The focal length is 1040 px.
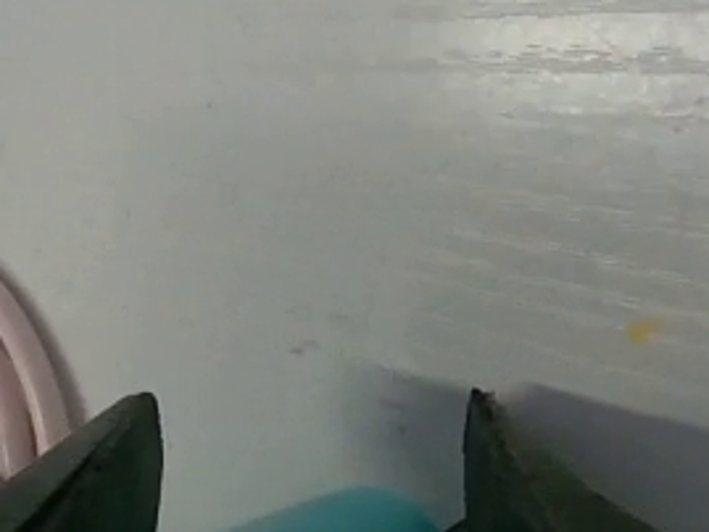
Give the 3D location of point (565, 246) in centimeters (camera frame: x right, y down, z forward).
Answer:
(2.8, -0.3, 13.9)

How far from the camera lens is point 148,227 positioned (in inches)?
7.72

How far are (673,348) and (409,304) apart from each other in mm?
42

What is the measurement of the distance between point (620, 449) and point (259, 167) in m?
0.075

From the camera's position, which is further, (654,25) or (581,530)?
(654,25)

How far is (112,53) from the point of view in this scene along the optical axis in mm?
197

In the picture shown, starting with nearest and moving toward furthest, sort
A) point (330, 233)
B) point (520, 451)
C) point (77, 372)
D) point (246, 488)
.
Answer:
point (520, 451)
point (330, 233)
point (246, 488)
point (77, 372)

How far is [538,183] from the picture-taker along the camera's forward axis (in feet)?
0.462

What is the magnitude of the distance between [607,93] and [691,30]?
0.043ft

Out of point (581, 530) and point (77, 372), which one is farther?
point (77, 372)

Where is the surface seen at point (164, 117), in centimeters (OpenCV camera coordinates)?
(-3.4, -2.7, 18.8)

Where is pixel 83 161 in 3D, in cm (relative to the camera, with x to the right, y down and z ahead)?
(-5.4, -2.1, 20.7)

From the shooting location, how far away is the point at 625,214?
13.3cm

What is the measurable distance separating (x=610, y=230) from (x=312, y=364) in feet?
0.194

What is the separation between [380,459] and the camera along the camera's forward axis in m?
0.166

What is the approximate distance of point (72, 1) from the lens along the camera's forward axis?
20.2cm

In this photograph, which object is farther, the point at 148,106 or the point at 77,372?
the point at 77,372

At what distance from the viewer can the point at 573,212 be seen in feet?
0.453

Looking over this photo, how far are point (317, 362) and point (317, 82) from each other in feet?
0.149

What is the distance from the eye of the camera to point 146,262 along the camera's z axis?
198 millimetres

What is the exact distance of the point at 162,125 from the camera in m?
0.189

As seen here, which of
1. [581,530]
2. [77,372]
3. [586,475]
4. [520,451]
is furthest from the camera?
[77,372]

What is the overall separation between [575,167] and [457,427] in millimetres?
44
